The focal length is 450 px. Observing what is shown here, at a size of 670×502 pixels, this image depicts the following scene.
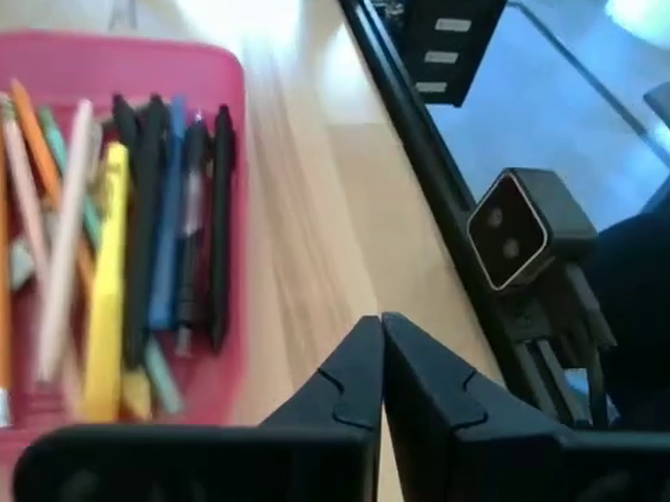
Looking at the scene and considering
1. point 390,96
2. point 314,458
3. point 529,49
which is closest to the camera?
point 314,458

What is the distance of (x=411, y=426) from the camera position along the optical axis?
0.075 meters

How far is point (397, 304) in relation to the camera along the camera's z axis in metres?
0.221

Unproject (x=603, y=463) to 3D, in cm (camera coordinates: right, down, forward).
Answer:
(2.0, 1.6, 3.4)

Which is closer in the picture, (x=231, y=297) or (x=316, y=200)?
(x=231, y=297)

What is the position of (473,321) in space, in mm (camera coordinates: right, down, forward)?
(68, 34, 222)

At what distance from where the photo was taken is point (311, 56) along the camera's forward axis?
35.3 centimetres

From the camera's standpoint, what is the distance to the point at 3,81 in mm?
242

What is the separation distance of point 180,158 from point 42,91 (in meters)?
0.103

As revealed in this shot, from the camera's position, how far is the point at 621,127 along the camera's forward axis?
2.044 metres

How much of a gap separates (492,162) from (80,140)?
169.4 centimetres

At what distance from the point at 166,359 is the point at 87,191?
0.090m

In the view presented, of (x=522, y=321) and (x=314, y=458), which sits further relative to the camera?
(x=522, y=321)

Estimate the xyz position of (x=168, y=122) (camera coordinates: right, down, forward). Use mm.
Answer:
(-88, -68, 235)

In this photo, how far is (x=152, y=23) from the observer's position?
34.6 cm

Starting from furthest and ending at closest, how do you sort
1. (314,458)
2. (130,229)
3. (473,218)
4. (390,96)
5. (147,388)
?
(390,96) → (473,218) → (130,229) → (147,388) → (314,458)

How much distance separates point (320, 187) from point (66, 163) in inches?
5.14

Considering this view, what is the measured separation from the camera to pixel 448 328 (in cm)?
21.7

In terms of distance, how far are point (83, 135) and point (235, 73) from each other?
0.100 meters

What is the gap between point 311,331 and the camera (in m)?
0.203

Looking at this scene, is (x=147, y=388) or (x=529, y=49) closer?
(x=147, y=388)

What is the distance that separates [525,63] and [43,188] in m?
2.510

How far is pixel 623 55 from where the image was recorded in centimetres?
251.6
